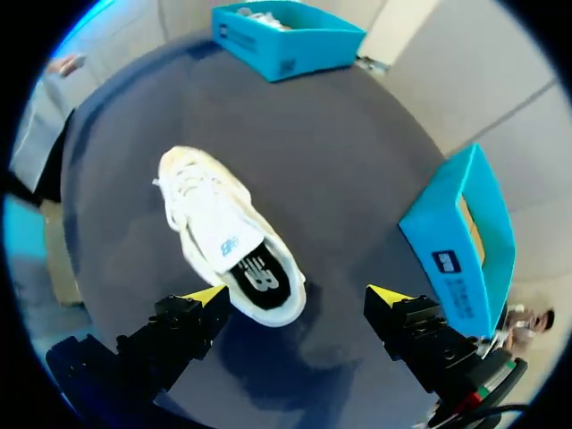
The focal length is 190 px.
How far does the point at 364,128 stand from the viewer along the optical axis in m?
0.366

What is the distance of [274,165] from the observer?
30.4cm

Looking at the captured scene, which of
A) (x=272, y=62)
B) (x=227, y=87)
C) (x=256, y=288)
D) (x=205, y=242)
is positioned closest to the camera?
(x=205, y=242)

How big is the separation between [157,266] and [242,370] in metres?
0.215

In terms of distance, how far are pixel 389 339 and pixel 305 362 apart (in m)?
0.249

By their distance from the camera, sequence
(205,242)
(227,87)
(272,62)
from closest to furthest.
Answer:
(205,242) < (272,62) < (227,87)

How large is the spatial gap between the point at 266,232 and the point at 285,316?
83 millimetres

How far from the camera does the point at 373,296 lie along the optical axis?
9.8cm

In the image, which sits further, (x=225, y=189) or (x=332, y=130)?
(x=332, y=130)

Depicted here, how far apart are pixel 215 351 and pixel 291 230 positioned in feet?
0.772

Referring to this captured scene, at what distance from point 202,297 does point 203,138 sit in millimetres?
302

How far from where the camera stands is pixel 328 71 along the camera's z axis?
0.395 m

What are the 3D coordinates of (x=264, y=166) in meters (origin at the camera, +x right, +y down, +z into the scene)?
(-0.057, -0.088, 0.300)

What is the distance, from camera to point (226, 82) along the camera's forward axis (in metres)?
0.326

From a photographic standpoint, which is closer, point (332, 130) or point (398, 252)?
point (398, 252)

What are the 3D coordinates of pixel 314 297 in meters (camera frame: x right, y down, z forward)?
(0.024, 0.118, 0.272)

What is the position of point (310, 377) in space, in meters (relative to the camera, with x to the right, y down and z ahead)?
(0.021, 0.270, 0.239)

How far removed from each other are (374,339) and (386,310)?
0.910 ft

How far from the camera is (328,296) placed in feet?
0.909

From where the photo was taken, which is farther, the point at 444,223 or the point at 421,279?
the point at 421,279

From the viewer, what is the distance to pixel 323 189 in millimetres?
312

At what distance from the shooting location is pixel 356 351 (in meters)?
0.264

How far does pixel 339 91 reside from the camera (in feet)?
1.250
